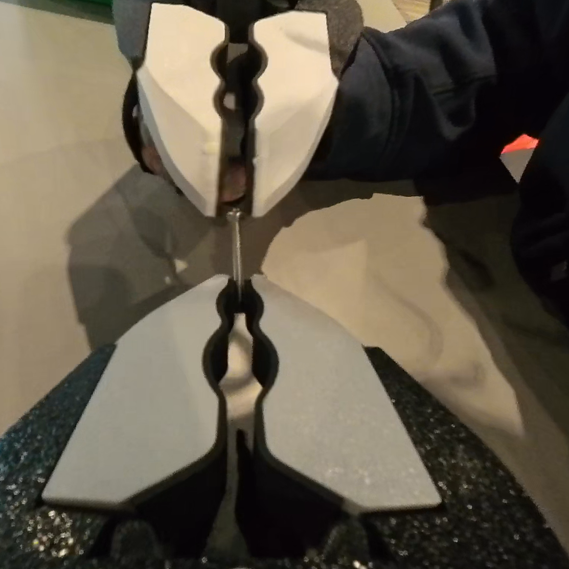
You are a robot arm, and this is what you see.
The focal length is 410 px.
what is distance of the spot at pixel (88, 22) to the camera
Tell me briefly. It's 37.0cm away.
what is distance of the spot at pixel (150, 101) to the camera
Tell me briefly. It's 12.4cm away.
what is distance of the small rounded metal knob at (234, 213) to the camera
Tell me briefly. It's 12.0cm away.
